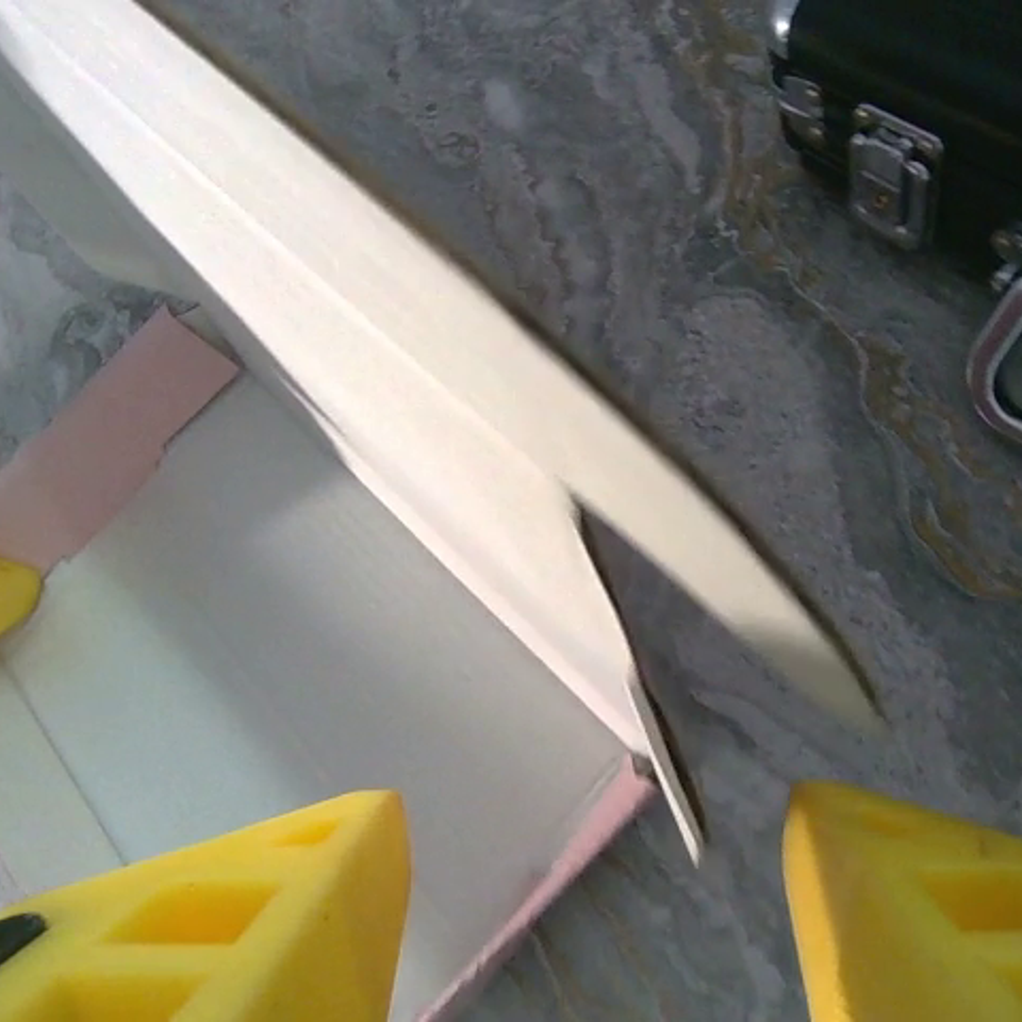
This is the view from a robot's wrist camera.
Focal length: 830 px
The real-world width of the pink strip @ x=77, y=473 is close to 0.035 m.
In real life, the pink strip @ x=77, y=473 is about 0.097 m long.
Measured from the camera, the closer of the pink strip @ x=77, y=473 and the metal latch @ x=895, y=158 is the metal latch.
